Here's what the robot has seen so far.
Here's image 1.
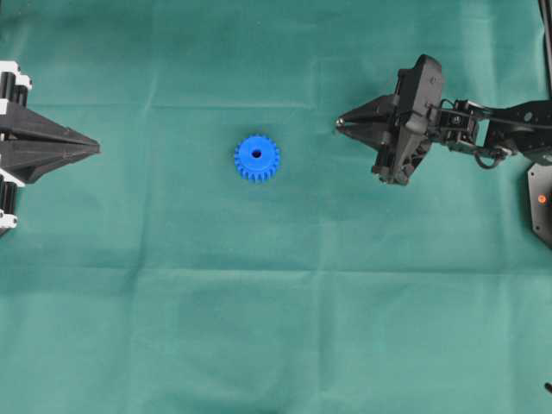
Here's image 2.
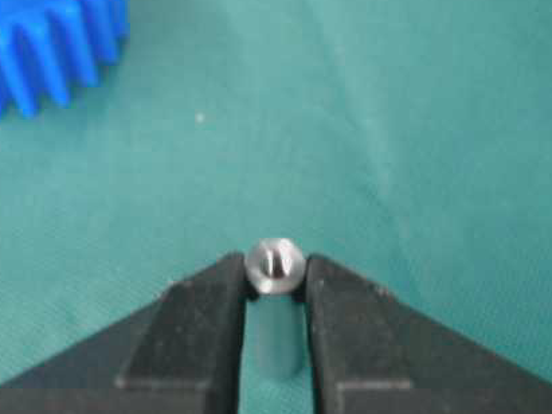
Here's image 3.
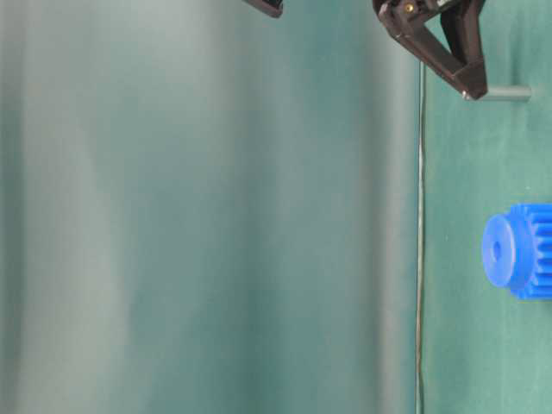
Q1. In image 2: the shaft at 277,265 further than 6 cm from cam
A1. yes

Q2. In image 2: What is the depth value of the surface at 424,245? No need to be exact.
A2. around 22 cm

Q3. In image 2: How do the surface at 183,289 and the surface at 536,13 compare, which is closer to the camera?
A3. the surface at 183,289

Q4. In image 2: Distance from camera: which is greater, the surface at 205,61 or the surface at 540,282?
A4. the surface at 205,61

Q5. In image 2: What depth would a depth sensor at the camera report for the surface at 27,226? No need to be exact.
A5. around 22 cm

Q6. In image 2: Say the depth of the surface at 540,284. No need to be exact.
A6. around 21 cm

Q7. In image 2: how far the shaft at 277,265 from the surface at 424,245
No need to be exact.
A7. around 8 cm

